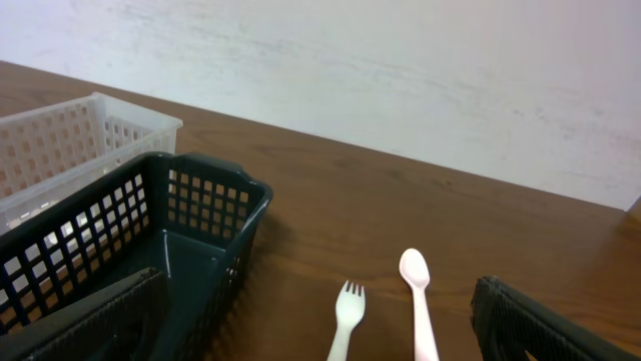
**Question:** How far should you strafe to line up with the pale utensil at pixel <413, 267>?
[A] right: 10.2 centimetres
[B] left: 10.2 centimetres
**Answer:** A

**Question:** What is the depth value of the pale utensil at pixel <413, 267>?
[A] 68.1 centimetres
[B] 35.1 centimetres
**Answer:** B

